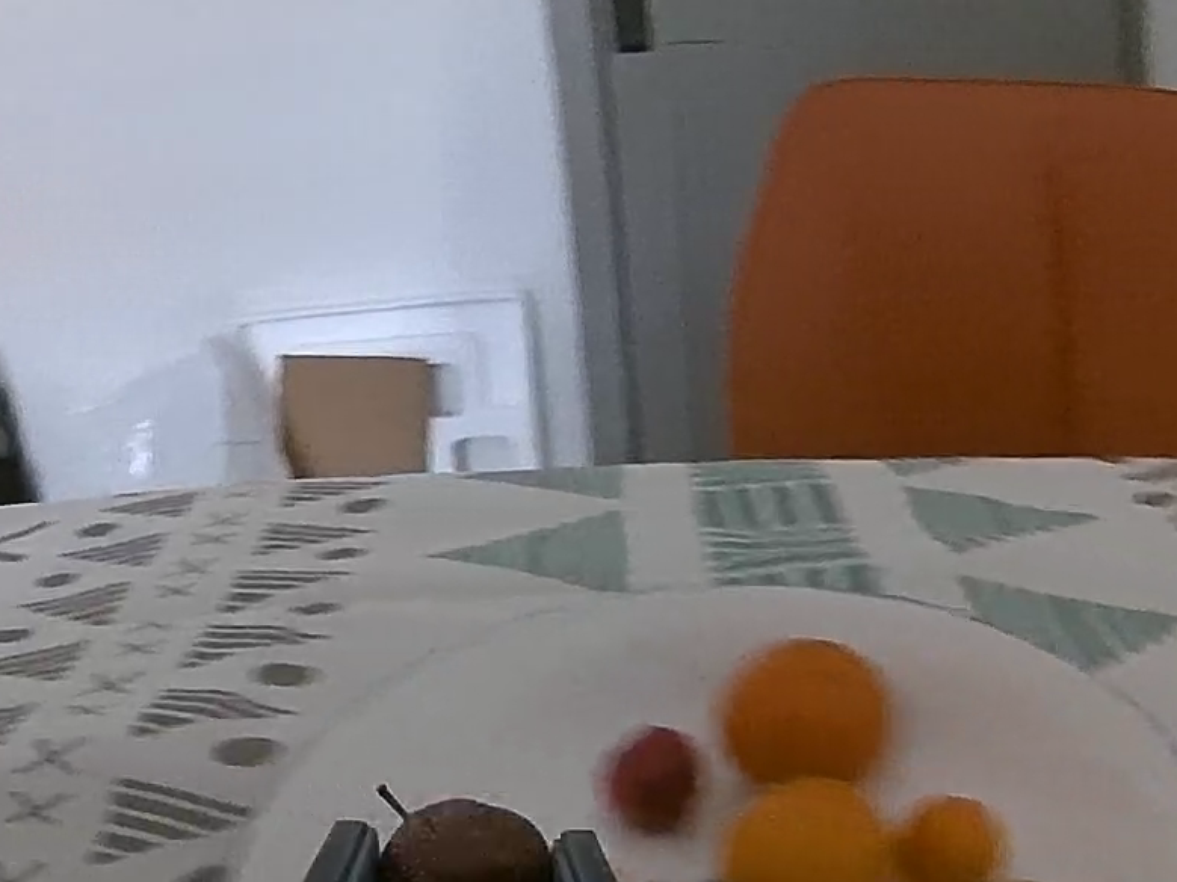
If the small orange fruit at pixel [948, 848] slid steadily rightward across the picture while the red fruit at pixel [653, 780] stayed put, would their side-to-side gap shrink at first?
no
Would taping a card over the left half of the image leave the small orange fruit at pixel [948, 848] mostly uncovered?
yes
